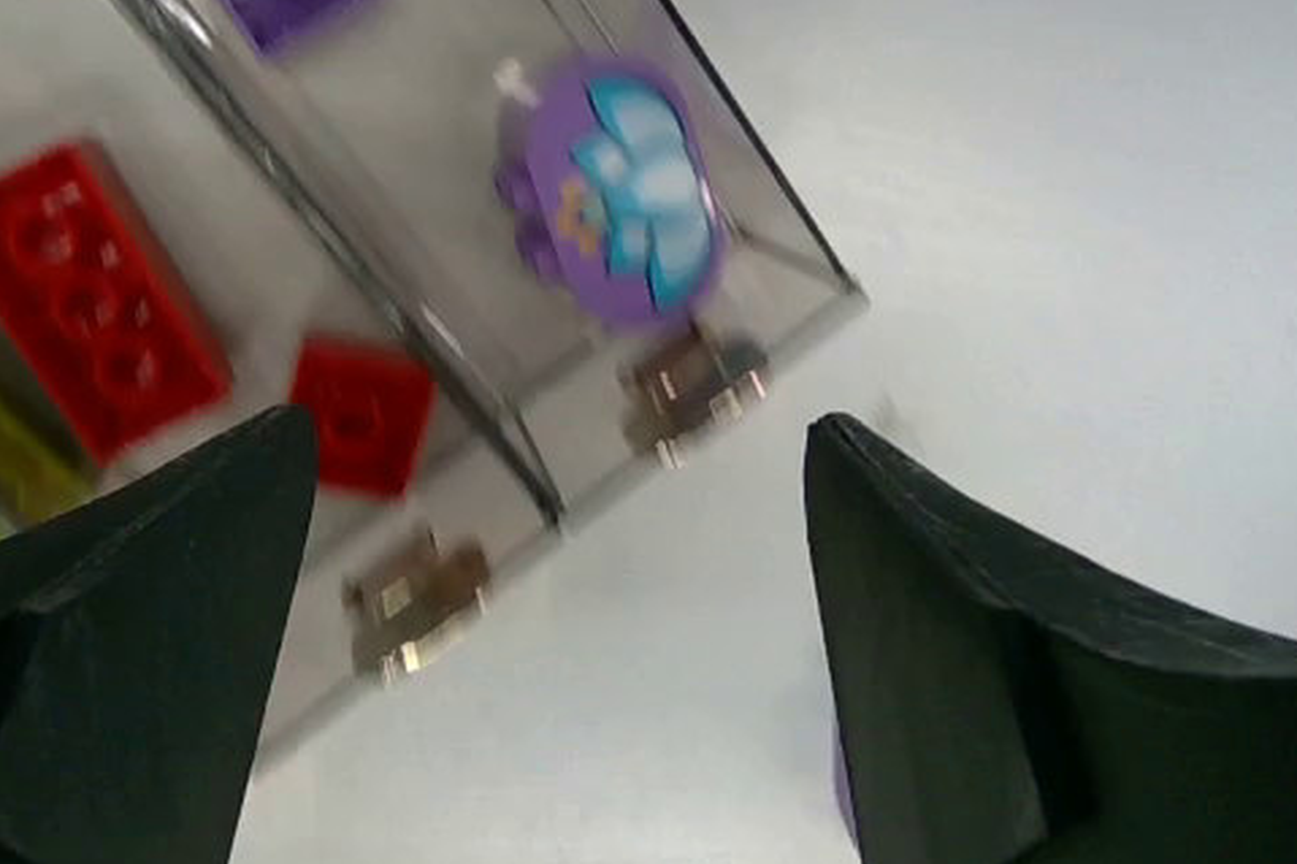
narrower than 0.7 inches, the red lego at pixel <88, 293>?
no
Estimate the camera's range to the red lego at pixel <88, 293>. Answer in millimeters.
Maybe 216 millimeters.
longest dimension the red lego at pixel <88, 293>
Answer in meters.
Roughly 0.060 meters.
